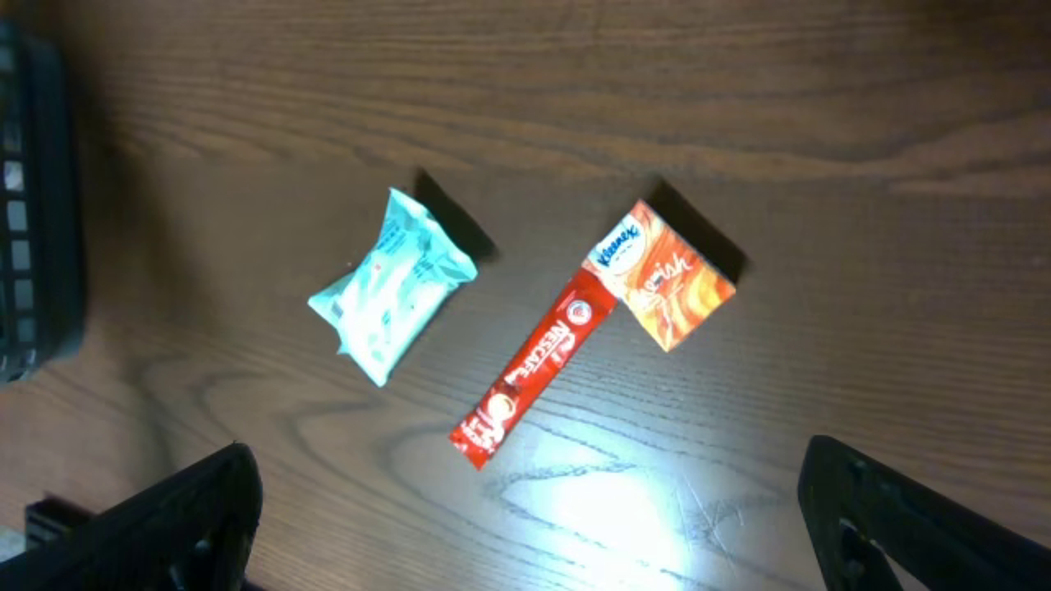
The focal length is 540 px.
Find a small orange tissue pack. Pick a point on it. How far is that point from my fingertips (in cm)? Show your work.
Where the fingertips would meet: pixel (519, 489), depth: about 9.5 cm
Small orange tissue pack: pixel (654, 271), depth: about 29.4 cm
Ahead = object depth - fingertip depth = 29.4 - 9.5 = 19.9 cm
Right of the fingertips: about 7.4 cm
Down from the fingertips: about -4.7 cm
Total distance = sqrt(ahead^2 + right^2 + down^2) = sqrt(19.9^2 + 7.4^2 + (-4.7)^2) = 21.7 cm
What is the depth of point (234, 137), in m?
0.448
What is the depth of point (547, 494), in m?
0.364
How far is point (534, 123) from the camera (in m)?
0.349
